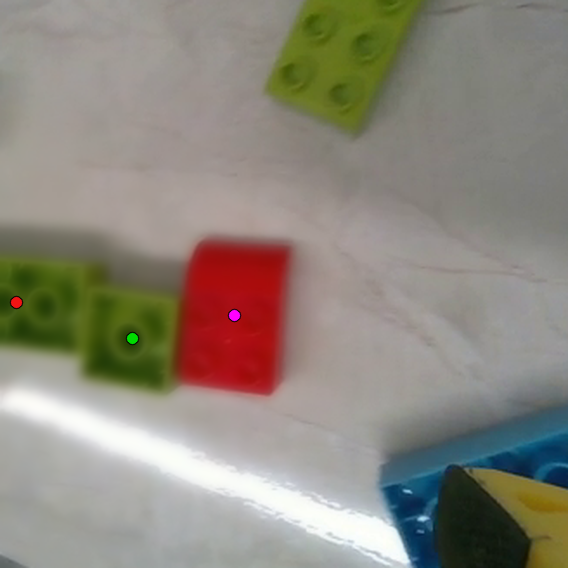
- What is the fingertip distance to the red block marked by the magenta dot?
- Measured from the fingertips, the red block marked by the magenta dot is 12.6 centimeters away.
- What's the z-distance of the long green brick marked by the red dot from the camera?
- From where the picture was taken, the long green brick marked by the red dot is about 23.6 centimeters away.
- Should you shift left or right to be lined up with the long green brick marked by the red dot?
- With the gripper as reference, the long green brick marked by the red dot sits to the left.
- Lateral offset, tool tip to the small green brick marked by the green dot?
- I need to move sideways to line up with the small green brick marked by the green dot, and the move is 2.3 centimeters left.
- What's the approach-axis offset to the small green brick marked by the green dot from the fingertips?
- Only counting the approach direction, the small green brick marked by the green dot is forward of the fingertip plane by 12.6 centimeters.
